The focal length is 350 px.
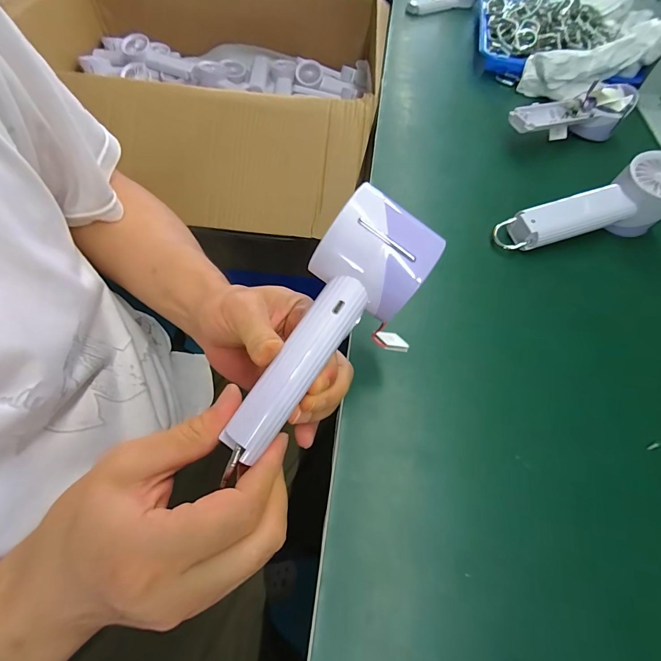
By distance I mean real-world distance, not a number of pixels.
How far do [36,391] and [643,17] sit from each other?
989 mm

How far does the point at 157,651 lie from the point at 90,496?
245 millimetres

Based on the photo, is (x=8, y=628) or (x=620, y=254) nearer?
(x=8, y=628)

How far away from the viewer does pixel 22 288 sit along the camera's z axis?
8.31 inches

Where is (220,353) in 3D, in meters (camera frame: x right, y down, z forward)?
(-0.088, 0.018, 0.280)

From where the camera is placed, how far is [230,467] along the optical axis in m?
0.194

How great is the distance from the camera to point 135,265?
1.034 feet

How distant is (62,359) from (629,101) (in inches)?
26.84

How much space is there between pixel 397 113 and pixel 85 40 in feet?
2.967

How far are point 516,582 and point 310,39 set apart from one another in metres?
1.077

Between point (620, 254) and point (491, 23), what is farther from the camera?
point (491, 23)

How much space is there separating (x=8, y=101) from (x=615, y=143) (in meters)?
0.661

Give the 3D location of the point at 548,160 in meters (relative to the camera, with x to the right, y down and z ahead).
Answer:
(0.291, -0.228, 0.471)

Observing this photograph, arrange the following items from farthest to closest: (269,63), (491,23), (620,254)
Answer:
(269,63) > (491,23) > (620,254)

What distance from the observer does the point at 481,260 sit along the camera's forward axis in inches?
14.21

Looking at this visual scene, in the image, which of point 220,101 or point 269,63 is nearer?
point 220,101

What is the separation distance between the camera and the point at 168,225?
0.346 m

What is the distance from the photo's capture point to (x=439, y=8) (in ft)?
2.326

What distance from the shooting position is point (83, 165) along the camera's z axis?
27.6 cm

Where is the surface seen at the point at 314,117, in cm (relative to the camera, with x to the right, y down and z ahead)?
(-2.4, -31.1, 51.5)

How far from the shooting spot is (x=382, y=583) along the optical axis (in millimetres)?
214

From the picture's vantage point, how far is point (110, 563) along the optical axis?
0.463 ft

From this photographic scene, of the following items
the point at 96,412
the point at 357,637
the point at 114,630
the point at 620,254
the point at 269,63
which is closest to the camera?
the point at 357,637
